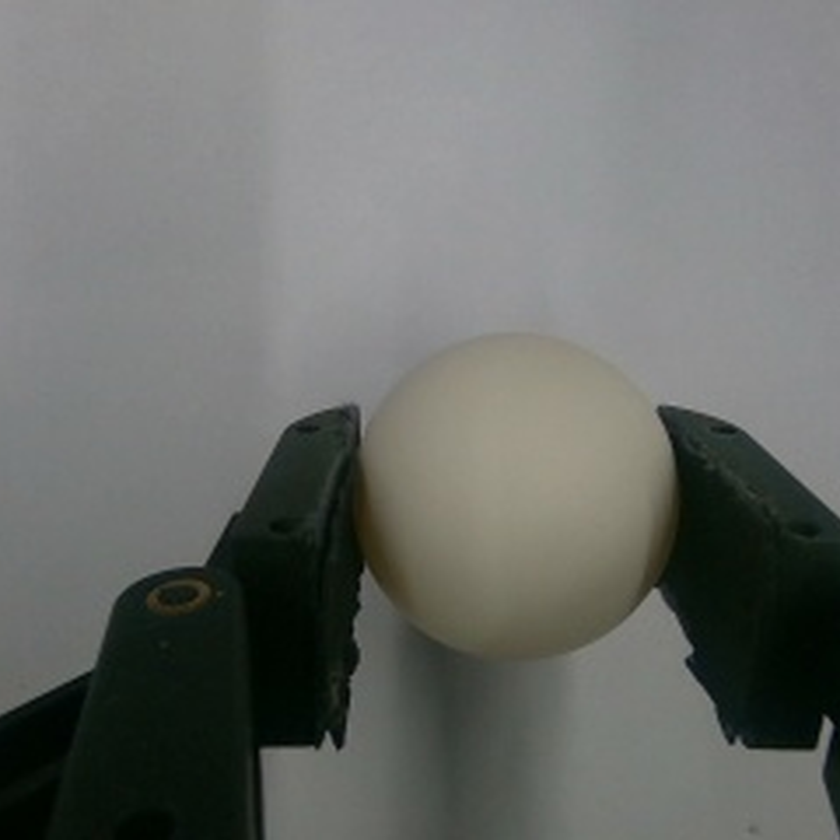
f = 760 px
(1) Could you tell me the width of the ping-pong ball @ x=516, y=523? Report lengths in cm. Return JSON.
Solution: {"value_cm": 3.4}
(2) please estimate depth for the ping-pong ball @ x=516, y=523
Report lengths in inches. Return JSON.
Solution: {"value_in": 2.9}
